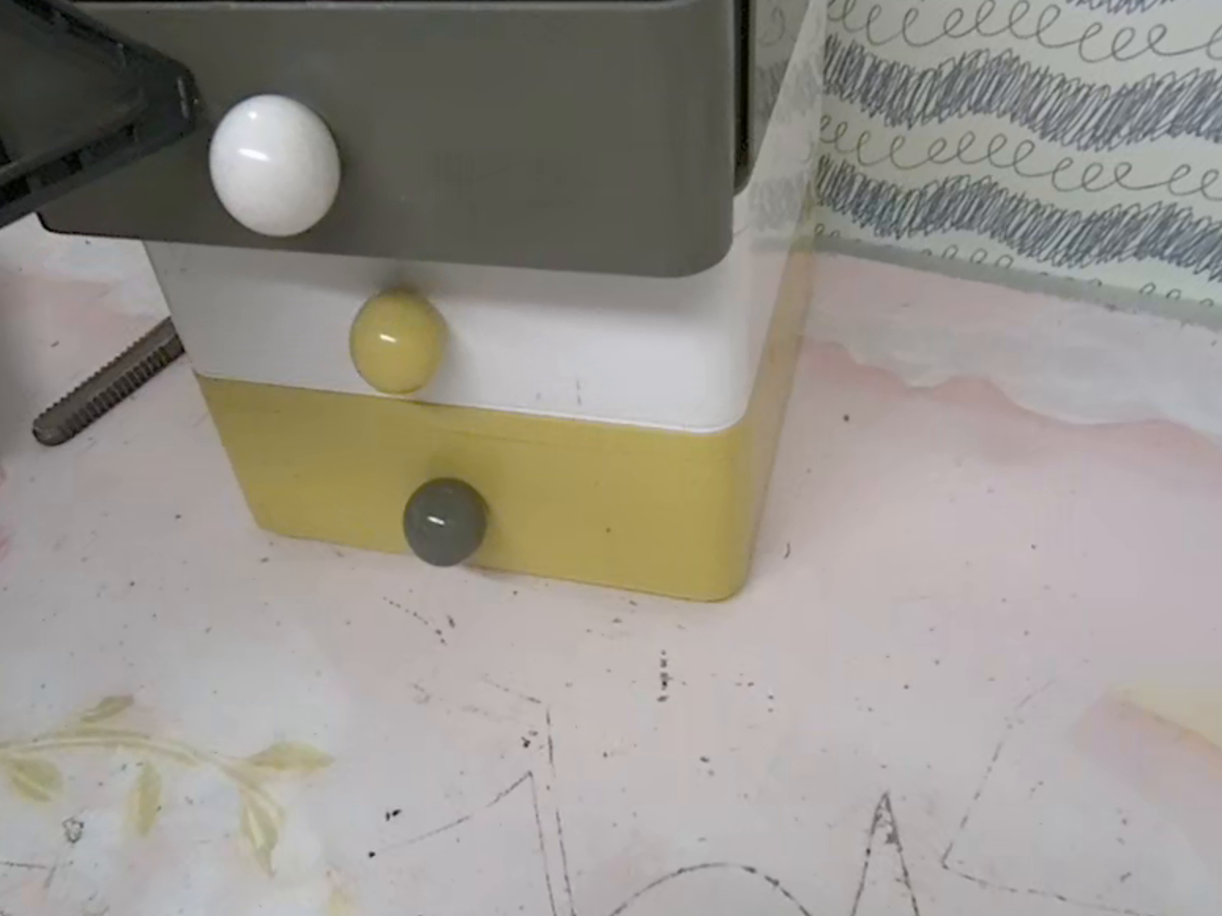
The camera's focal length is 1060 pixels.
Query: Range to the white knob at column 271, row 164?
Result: 26.3 cm.
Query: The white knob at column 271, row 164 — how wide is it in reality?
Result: 3.3 cm.
